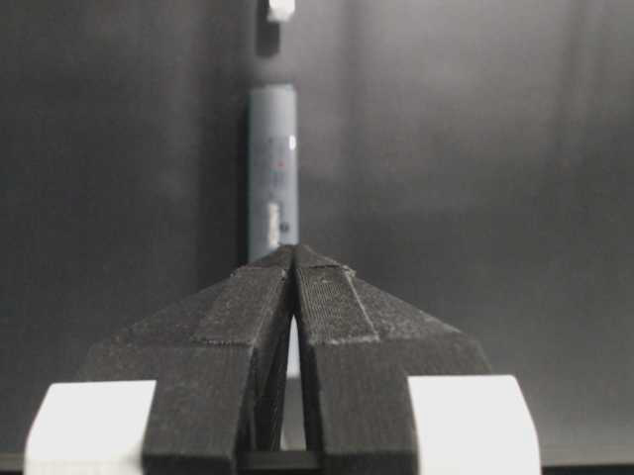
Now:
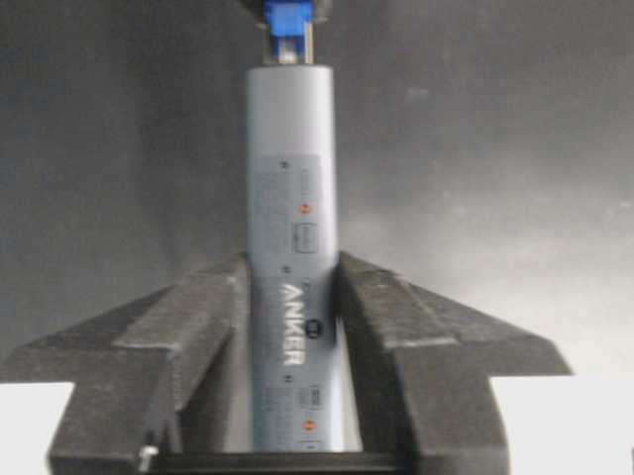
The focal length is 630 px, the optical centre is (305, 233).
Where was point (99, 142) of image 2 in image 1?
[148, 51]
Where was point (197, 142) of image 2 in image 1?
[222, 65]
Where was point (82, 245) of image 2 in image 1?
[112, 124]
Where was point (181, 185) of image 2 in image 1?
[202, 93]
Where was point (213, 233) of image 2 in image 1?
[219, 132]
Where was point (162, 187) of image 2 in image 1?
[187, 92]
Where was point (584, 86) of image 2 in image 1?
[499, 85]
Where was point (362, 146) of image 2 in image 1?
[340, 96]
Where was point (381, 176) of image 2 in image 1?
[352, 121]
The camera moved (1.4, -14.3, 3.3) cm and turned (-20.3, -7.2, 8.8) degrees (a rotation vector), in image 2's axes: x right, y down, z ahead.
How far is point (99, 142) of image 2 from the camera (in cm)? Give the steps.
Match in image 1: (148, 51)
Lens distortion: small
Without the rotation = (148, 51) rotated by (20.3, 7.2, -8.8) degrees = (161, -194)
Shift in y = -194 - 142 = -336 px
Pixels from centre = -194 - 233 = -427 px
Depth = (focal length · move down - pixels from centre · move ahead) / shift = (630 · (-14.3) - (-427) · 3.3) / (-336) = (-9009 - (-1409.1)) / (-336) = -7599.9 / (-336) = 22.6 cm
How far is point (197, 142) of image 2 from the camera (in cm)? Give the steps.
Match in image 1: (222, 65)
Lens distortion: small
Without the rotation = (222, 65) rotated by (20.3, 7.2, -8.8) degrees = (247, -195)
Shift in y = -195 - 142 = -337 px
Pixels from centre = -195 - 233 = -428 px
Depth = (focal length · move down - pixels from centre · move ahead) / shift = (630 · (-14.3) - (-428) · 3.3) / (-337) = (-9009 - (-1412.4)) / (-337) = -7596.6 / (-337) = 22.5 cm
